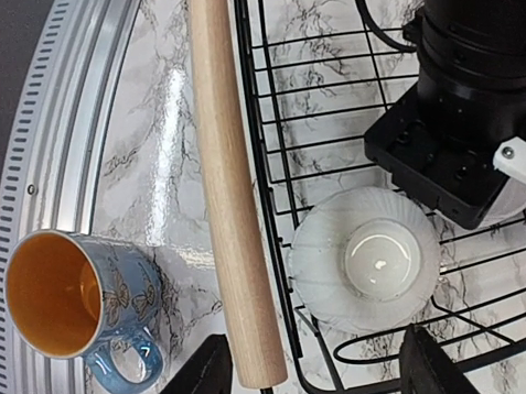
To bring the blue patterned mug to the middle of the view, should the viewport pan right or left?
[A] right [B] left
B
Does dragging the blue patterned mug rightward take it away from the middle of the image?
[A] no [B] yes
A
